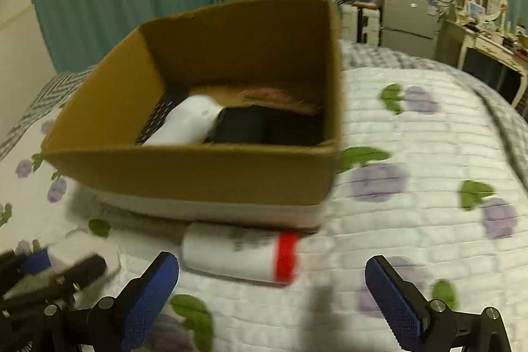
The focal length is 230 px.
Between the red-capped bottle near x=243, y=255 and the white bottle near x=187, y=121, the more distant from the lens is the white bottle.
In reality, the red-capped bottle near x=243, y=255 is 34 mm wide.
